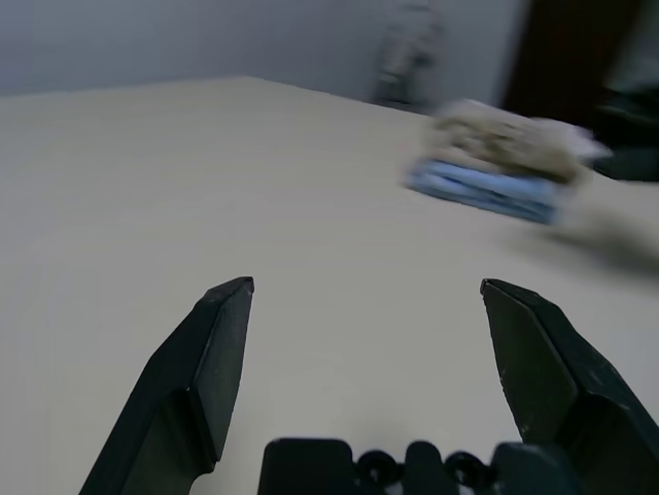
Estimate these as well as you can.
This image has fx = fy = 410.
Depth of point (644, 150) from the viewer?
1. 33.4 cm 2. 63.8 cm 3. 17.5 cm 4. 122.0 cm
1.

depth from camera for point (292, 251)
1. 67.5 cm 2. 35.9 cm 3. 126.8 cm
2.

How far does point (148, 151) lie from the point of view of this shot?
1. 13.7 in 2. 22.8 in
2.

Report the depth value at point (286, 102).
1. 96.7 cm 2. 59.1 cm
1.

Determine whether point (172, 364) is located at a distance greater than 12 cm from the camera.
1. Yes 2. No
2.

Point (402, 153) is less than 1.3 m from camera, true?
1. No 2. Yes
2.

